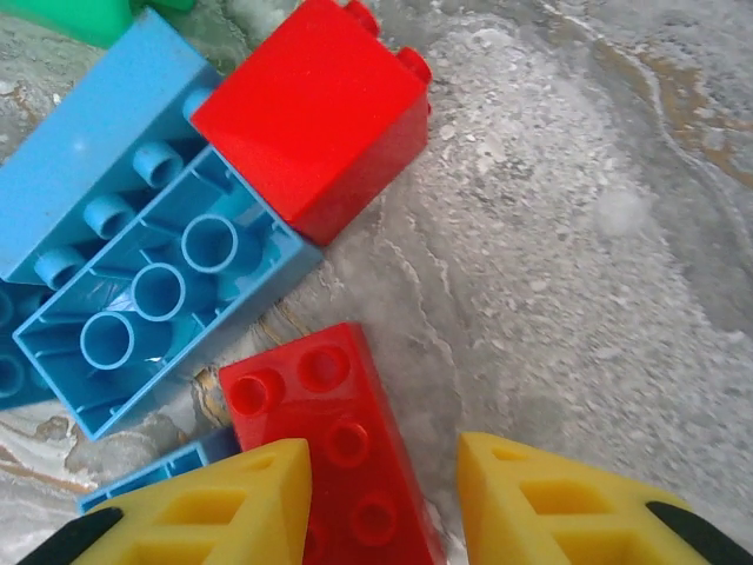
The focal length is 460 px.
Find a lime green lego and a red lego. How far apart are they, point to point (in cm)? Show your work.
Lime green lego: pixel (95, 22), depth ≈ 9.6 cm
Red lego: pixel (320, 118), depth ≈ 9.1 cm
Offset in the image plane ≈ 5.3 cm
Depth offset = 9.6 - 9.1 = 0.5 cm
Straight-line distance = sqrt(offset in the image plane^2 + depth offset^2) = sqrt(5.3^2 + 0.5^2) = 5.3 cm
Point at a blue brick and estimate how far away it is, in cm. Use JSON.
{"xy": [119, 340], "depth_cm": 10.4}
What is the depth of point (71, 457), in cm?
12.5
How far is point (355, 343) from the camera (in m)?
0.100
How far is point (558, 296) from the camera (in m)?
0.114
